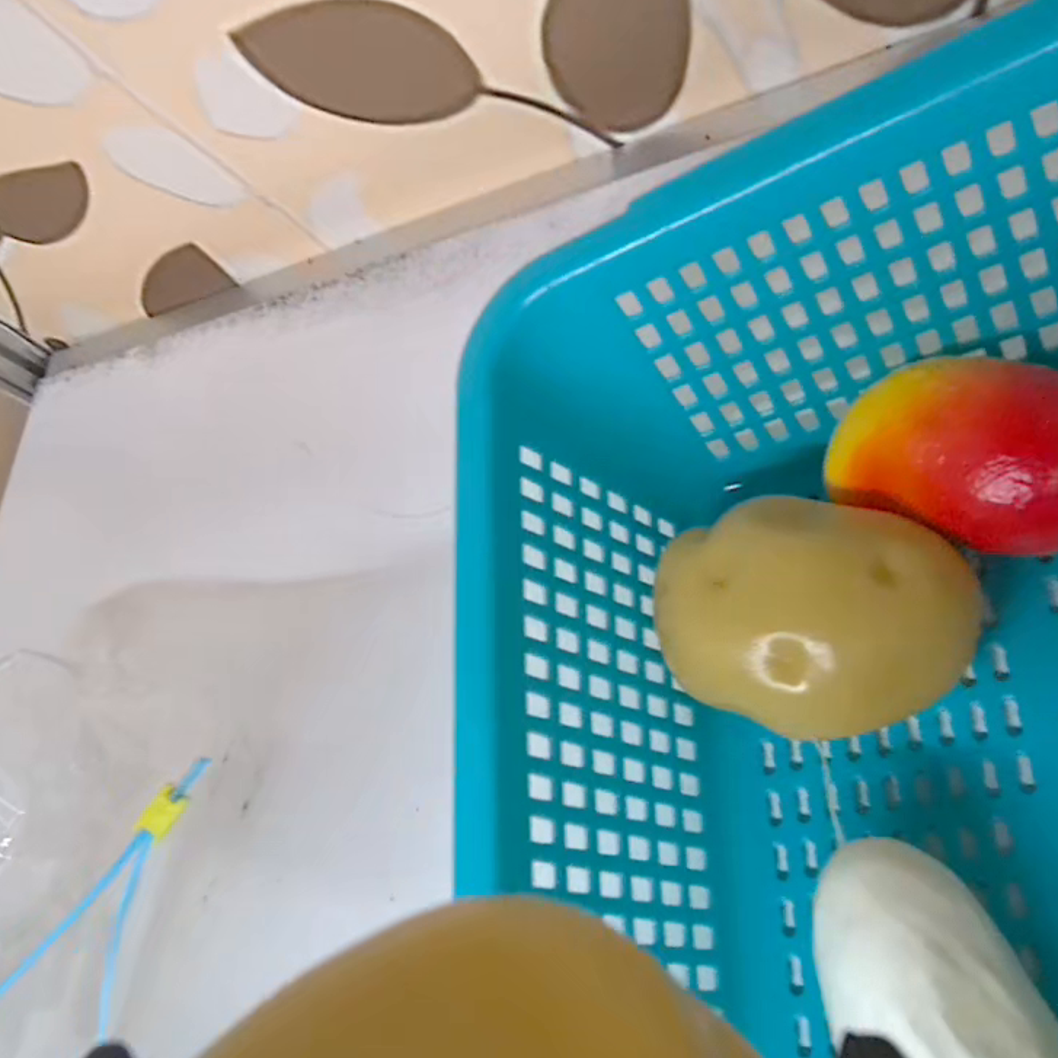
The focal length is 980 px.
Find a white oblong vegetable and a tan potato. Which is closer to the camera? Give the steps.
White oblong vegetable: at (921, 978), depth ≈ 22.8 cm
Tan potato: at (815, 601), depth ≈ 27.3 cm
Compare the depths: 22.8 < 27.3
Answer: white oblong vegetable
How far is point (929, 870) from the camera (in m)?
0.248
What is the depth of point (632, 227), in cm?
28.8
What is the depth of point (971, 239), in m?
0.273
